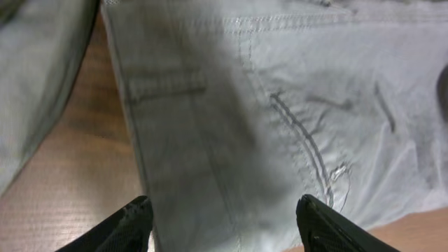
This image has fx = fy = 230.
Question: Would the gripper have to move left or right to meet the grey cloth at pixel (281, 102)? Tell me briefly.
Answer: Right, as far as I can tell.

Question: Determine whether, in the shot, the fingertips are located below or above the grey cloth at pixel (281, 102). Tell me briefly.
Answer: The fingertips appear below the grey cloth at pixel (281, 102) in the shot.

